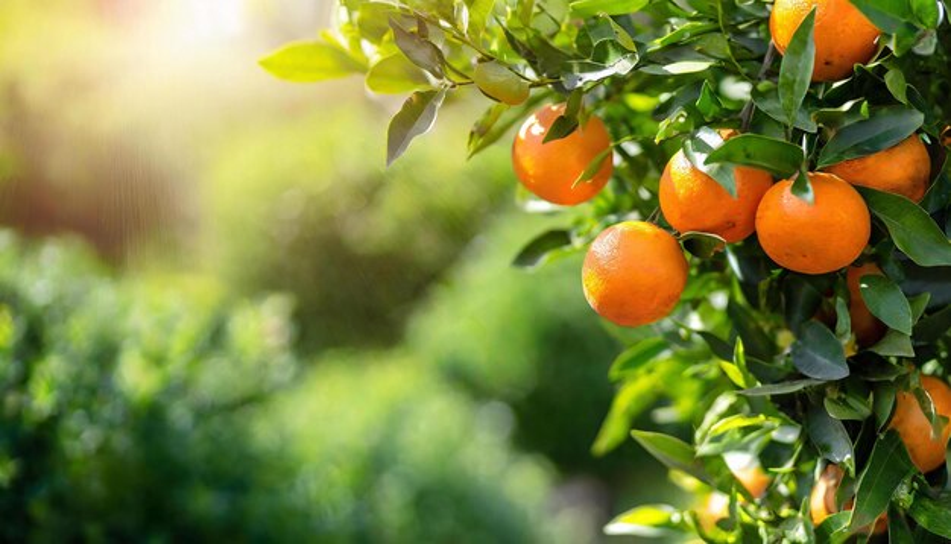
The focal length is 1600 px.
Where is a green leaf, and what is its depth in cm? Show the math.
Location: (798, 67)
Opposite edges: (786, 123), (813, 8)
Apparent size = √((813 − 786)² + (123 − 8)²) = 118 px
Physical size ≈ 7.2 cm
Distance = focal length × physical size ÷ apparent size = 1600 × 7.2 ÷ 118 = 97.6 cm
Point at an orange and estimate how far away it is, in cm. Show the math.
Location: (813, 225)
Opposite edges: (757, 228), (871, 222)
Apparent size = √((871 − 757)² + (228 − 222)²) = 114 px
Physical size ≈ 7.0 cm
Distance = focal length × physical size ÷ apparent size = 1600 × 7.0 ÷ 114 = 98.2 cm
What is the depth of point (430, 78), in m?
1.088
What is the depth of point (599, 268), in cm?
105.8
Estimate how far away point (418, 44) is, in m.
1.047
